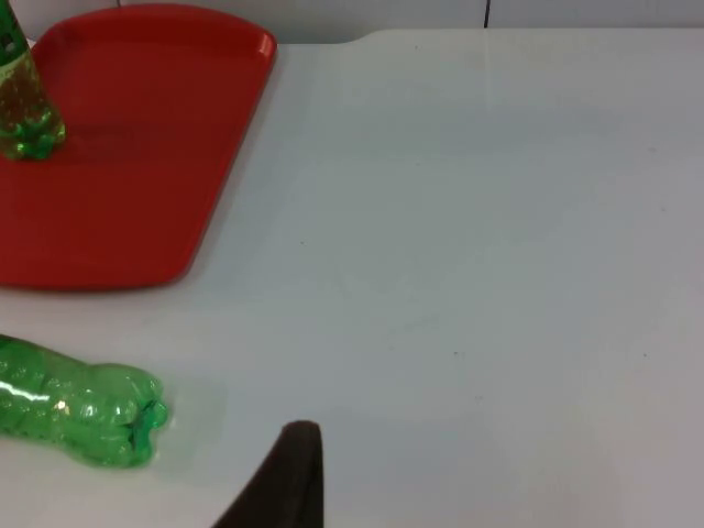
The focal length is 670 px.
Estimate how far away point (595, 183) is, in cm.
56.0
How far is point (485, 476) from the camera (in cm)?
40.2
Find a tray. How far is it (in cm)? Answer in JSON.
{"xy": [155, 87], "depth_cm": 67.2}
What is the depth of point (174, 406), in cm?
44.2
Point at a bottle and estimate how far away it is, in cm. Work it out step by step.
Position in the image: (99, 411)
Opposite edges: (65, 449), (86, 365)
Apparent size = √((86 − 65)² + (449 − 365)²) = 87 px
True size ≈ 5.0 cm
Distance from the camera = focal length × true size ÷ apparent size = 670 × 5.0 ÷ 87 = 38.5 cm
